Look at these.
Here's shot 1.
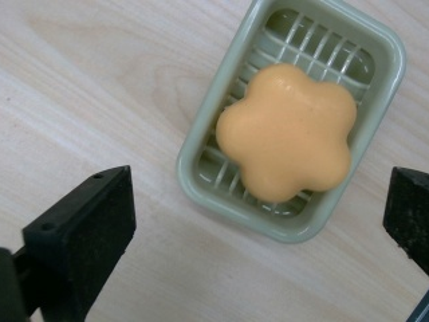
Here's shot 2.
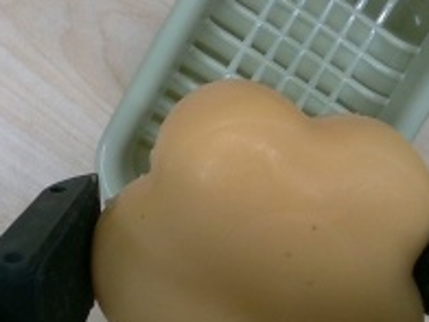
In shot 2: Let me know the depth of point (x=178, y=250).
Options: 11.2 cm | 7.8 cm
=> 7.8 cm
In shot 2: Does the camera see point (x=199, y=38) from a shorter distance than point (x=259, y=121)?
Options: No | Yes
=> No
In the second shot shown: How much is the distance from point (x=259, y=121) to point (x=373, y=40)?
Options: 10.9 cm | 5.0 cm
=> 10.9 cm
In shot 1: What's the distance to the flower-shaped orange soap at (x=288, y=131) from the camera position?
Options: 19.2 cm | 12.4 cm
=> 12.4 cm
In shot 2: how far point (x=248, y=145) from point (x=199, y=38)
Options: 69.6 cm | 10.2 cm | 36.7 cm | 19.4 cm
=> 10.2 cm
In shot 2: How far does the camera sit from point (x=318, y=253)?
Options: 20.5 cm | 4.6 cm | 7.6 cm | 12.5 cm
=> 7.6 cm
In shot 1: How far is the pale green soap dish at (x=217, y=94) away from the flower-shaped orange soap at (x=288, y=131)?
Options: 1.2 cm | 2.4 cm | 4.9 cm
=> 4.9 cm
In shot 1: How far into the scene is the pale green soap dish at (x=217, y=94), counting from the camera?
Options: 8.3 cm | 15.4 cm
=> 15.4 cm
